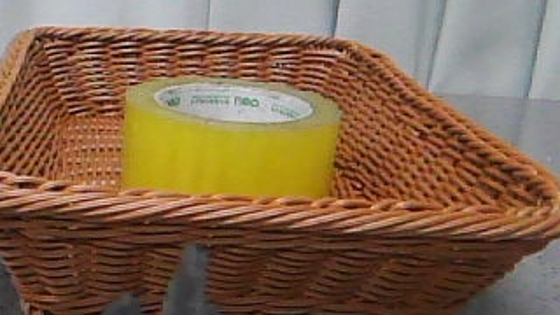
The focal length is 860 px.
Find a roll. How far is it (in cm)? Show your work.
Pixel: (230, 135)
Opposite edges: (122, 133), (336, 142)
Span in pixels = √((336 − 122)² + (142 − 133)²) = 214 px
Real span ≈ 10.5 cm
Distance = focal length × real span / span in pixels = 860 × 10.5 / 214 = 42.2 cm
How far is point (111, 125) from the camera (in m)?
0.586
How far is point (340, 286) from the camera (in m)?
0.322
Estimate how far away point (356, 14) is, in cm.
77.1
